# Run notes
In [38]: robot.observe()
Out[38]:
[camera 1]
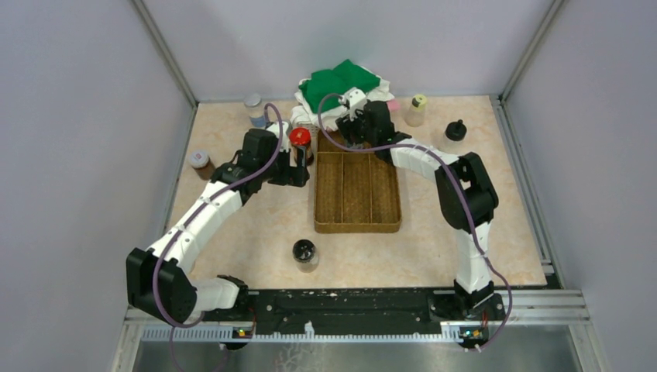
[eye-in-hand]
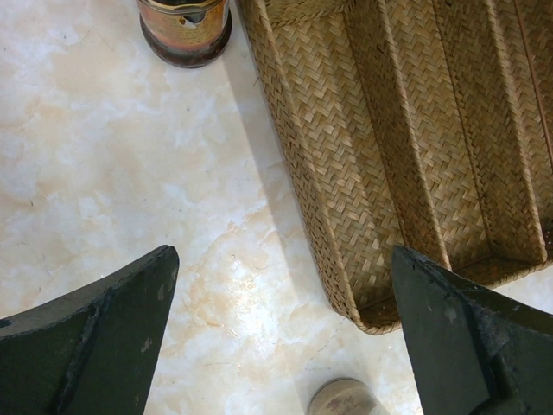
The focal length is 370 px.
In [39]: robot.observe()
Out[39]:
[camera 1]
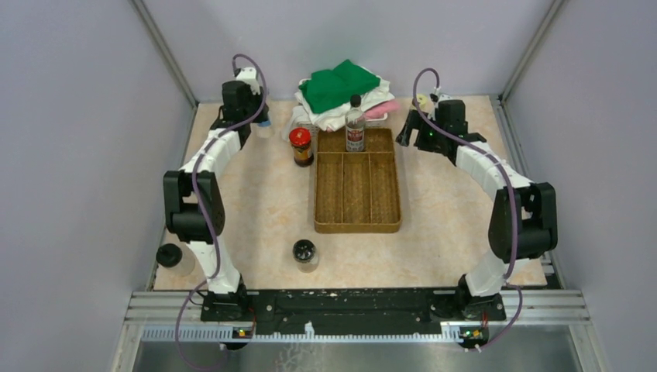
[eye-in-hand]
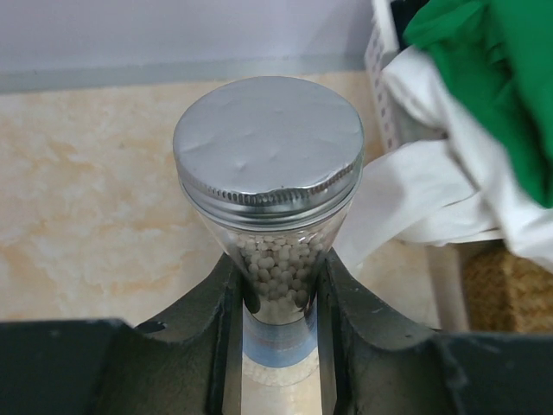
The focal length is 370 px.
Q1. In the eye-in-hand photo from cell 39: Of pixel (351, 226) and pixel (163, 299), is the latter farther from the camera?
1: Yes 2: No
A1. 1

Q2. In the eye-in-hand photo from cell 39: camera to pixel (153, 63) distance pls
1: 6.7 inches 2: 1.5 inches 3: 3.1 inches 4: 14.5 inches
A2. 4

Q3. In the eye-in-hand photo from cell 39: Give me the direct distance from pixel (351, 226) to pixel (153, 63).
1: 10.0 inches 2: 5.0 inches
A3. 1

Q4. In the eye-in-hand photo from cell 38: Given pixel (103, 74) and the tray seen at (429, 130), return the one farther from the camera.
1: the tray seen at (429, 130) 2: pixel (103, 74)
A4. 1

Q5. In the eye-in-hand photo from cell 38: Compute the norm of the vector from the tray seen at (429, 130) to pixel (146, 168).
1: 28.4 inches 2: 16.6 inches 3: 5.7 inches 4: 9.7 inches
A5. 4

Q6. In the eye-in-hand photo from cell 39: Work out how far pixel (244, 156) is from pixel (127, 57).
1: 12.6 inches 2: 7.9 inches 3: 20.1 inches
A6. 1

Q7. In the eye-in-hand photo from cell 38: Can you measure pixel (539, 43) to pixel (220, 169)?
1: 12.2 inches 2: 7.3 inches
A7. 1

